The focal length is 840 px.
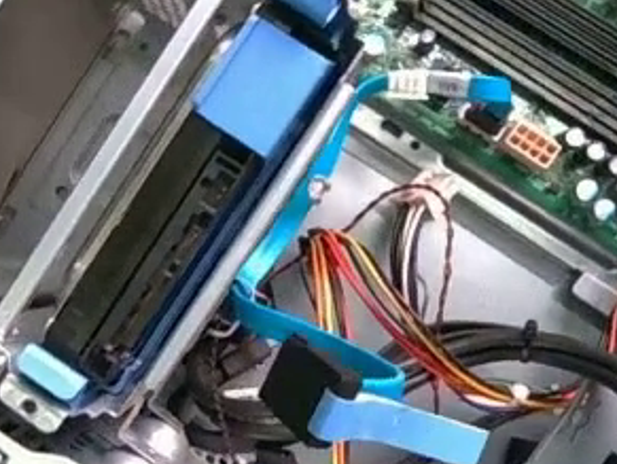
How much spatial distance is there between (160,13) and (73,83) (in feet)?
0.150

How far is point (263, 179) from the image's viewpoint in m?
0.205

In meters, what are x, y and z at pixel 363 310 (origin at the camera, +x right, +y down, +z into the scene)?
(0.020, 0.030, 0.328)

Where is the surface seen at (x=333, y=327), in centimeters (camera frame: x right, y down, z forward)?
(0.8, 3.2, 28.5)

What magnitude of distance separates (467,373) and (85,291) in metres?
0.141

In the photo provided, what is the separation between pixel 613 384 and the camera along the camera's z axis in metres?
0.275

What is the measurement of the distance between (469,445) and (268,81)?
0.093 metres

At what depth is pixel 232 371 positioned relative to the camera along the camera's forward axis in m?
0.322

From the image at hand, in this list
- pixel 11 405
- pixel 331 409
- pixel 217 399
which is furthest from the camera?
pixel 217 399

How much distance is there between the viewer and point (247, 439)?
0.283 meters

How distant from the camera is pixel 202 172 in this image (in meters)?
0.200

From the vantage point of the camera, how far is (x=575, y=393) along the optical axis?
0.296m

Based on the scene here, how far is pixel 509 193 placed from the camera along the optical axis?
34.9cm

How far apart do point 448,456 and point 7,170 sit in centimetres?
23.1

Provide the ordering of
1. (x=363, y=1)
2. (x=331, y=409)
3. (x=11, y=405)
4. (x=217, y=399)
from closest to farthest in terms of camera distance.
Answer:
(x=331, y=409) → (x=11, y=405) → (x=217, y=399) → (x=363, y=1)

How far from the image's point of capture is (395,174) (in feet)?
1.163

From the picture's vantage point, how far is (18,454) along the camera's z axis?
0.179 meters

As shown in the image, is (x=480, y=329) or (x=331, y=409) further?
(x=480, y=329)

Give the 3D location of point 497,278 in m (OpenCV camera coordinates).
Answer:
(0.074, 0.019, 0.351)

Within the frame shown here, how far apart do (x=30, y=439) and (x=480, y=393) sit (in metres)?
0.157

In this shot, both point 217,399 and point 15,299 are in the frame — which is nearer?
point 15,299

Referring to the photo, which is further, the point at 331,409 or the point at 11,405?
the point at 11,405
